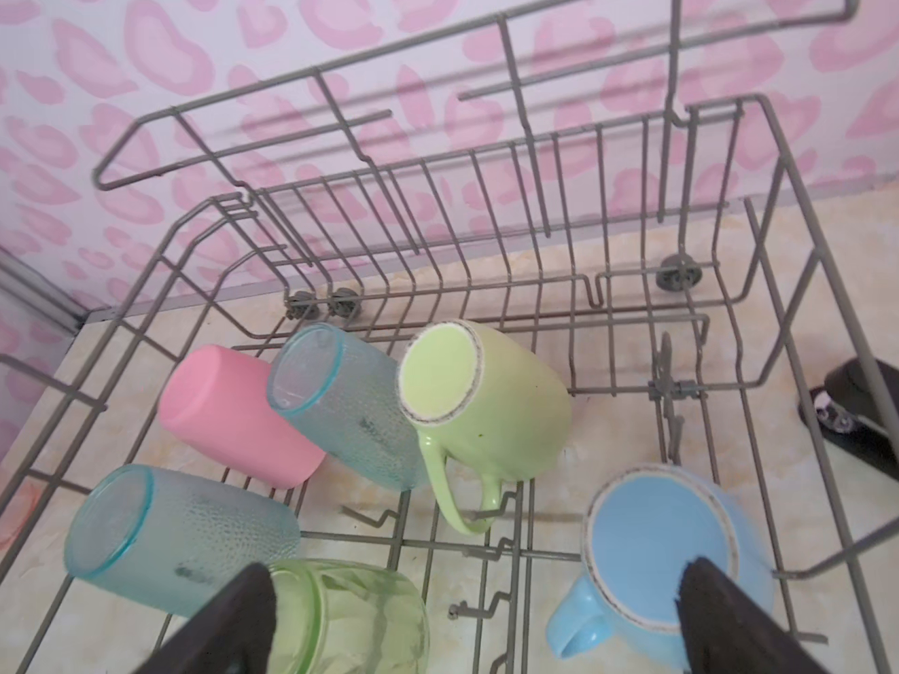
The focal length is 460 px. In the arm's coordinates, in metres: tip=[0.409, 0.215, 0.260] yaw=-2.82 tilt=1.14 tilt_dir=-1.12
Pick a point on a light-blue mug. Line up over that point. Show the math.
Light-blue mug: at (658, 520)
Spot straight below the gripper: (563, 652)
Gap right in the image ≈ 0.050 m
Gap up in the image ≈ 0.036 m
Image right, in the arm's axes = (cos(yaw), sin(yaw)) = (cos(-2.82), sin(-2.82)) = (-0.949, -0.316)
Image up, in the arm's axes = (-sin(yaw), cos(yaw)) = (0.316, -0.949)
Move = gap right × image right + gap up × image up = 0.050 × (-0.949, -0.316) + 0.036 × (0.316, -0.949) = (-0.036, -0.050) m
New position = tip + move = (0.409, 0.215) + (-0.036, -0.050) = (0.373, 0.165) m
Distance to move = √((-0.036)² + (-0.050)²) = 0.062 m
Lined up already (within 0.02 m)? 0.062 ≥ 0.02, so no
